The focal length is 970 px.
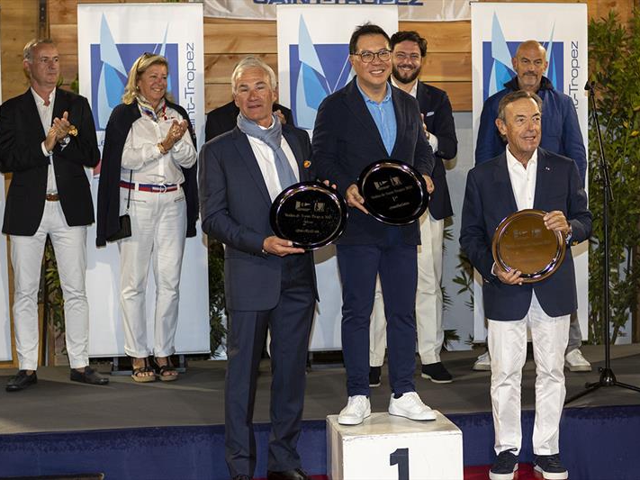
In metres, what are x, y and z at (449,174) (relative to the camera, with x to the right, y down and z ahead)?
(0.89, -0.45, 6.62)

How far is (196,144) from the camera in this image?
5633 millimetres

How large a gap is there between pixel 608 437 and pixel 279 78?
2.77 meters

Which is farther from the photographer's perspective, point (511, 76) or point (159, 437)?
point (511, 76)

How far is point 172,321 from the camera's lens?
5.54m

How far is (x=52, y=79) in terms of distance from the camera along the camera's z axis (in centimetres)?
536

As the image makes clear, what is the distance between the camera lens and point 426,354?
209 inches

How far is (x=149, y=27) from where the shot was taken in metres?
5.70

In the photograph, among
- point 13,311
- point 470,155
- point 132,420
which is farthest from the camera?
point 470,155

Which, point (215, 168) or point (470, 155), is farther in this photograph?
point (470, 155)

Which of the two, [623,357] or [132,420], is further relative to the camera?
[623,357]

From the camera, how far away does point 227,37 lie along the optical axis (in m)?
6.39

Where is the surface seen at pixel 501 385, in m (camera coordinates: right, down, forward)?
(0.75, 0.60, 4.01)

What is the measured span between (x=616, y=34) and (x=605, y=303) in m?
2.32

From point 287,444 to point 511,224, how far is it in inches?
50.4

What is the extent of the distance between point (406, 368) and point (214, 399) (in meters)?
1.32

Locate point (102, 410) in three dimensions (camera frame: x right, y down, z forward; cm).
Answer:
(-107, 83, 475)

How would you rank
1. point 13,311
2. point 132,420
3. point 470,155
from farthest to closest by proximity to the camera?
point 470,155 > point 13,311 > point 132,420

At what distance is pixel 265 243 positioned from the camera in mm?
3726

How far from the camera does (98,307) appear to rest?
575 centimetres

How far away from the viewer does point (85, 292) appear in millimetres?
5665

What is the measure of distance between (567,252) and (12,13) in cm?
414

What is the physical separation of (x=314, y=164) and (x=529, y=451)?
163 cm
